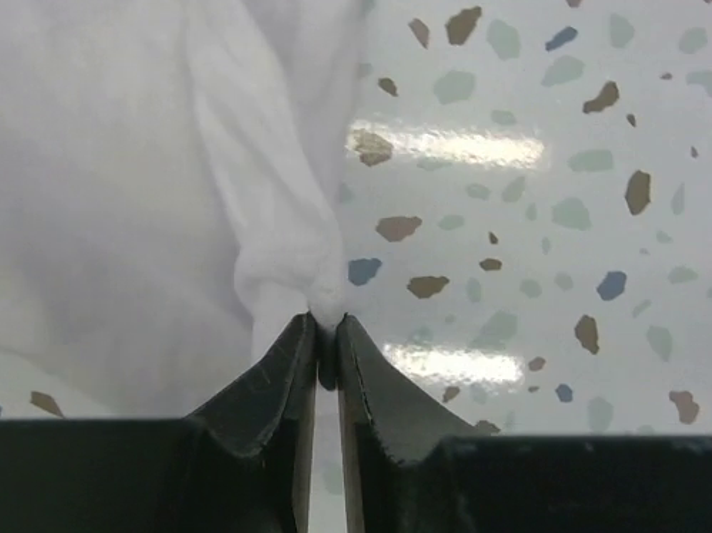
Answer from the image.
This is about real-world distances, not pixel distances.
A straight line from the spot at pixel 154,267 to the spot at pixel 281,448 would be 20 cm long.
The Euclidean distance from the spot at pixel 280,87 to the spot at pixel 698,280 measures 22 cm.
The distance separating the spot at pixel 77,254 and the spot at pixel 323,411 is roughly 14 cm.
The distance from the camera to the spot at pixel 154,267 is 26 cm.
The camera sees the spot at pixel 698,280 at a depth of 28 cm.
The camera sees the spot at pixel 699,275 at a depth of 28 cm.
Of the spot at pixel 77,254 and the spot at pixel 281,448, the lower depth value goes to the spot at pixel 281,448.
